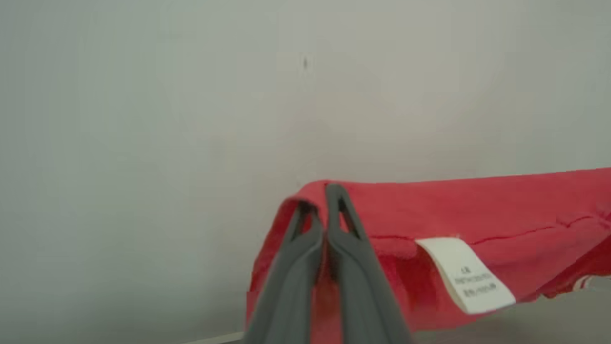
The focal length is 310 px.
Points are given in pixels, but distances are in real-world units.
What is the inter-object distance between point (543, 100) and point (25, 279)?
70.8 cm

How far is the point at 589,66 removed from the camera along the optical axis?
393mm

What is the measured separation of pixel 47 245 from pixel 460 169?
53.6 centimetres

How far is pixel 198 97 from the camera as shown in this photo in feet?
0.979

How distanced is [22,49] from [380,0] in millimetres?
311

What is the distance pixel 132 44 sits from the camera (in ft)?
0.846

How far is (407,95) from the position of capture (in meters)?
0.352

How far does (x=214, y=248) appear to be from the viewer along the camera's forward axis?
42.1 cm

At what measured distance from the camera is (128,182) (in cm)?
33.4

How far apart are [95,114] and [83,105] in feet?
0.039

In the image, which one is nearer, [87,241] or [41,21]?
[41,21]

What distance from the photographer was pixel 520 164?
47.6 centimetres

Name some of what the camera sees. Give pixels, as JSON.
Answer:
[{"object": "label", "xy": [469, 275]}, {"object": "garment", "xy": [510, 206]}]

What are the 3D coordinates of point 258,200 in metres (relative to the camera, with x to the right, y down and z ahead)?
(-0.058, 0.035, 0.390)

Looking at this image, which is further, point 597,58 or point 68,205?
point 597,58

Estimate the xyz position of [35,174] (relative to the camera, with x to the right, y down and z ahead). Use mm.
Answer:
(-265, 3, 304)

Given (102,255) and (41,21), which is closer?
(41,21)

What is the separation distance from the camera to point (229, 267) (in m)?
0.450
